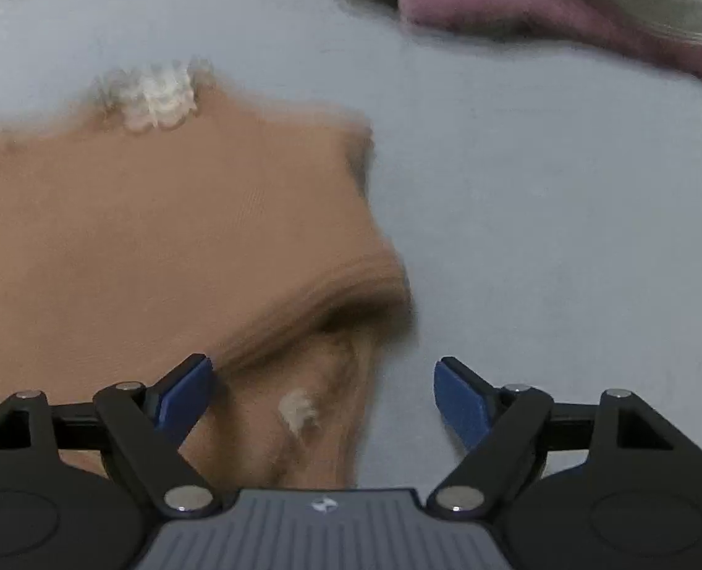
depth of the surface at (314, 522): 54 mm.
farther item, the surface at (599, 126) vs the surface at (18, 0): The surface at (18, 0).
distance from the surface at (620, 199) to the surface at (599, 126): 79 mm.
point-to-point distance the surface at (631, 360)–the surface at (136, 256): 233 mm.
straight-line distance the surface at (18, 0) to the surface at (314, 522): 1139 mm.
less depth (the surface at (136, 256) vs the surface at (631, 360)): The surface at (631, 360).
range delta the surface at (620, 199) minus the surface at (18, 535): 193 mm.
